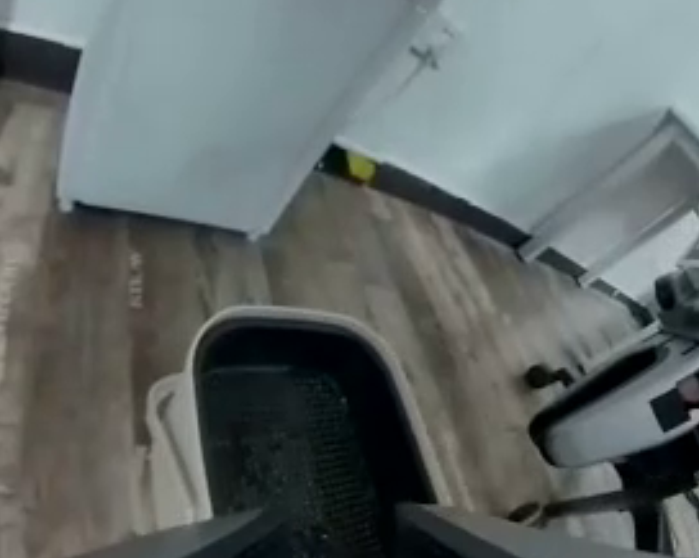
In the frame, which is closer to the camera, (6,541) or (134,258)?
(6,541)

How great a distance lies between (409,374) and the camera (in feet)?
2.055

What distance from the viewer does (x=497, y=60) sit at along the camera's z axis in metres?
0.747

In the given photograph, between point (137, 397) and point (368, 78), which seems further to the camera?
point (368, 78)

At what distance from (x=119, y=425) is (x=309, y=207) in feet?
1.711

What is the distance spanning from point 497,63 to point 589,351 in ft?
3.533

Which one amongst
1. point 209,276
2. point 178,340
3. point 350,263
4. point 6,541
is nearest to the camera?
point 6,541

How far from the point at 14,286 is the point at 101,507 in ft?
0.791

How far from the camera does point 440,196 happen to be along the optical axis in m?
1.056

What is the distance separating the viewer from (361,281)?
0.691 m

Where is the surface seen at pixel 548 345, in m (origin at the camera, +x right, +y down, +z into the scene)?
(0.598, 0.193, 1.079)

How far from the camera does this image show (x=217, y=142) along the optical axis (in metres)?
0.418

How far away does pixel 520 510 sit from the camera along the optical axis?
0.593 meters

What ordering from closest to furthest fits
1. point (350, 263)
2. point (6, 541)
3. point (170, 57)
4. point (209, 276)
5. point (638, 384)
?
point (638, 384), point (6, 541), point (170, 57), point (209, 276), point (350, 263)

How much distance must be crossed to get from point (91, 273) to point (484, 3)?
0.782 meters

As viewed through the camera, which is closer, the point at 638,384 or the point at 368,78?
the point at 638,384

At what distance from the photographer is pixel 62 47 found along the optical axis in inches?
18.30

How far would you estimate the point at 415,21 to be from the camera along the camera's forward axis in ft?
1.221

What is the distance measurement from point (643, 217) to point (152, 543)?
6.055ft

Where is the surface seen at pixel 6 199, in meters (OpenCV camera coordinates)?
(-0.407, -0.104, 0.371)

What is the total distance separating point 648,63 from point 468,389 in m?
0.975

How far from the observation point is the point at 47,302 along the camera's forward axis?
0.341m

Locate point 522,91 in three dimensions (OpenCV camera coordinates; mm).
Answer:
(403, -444, 831)
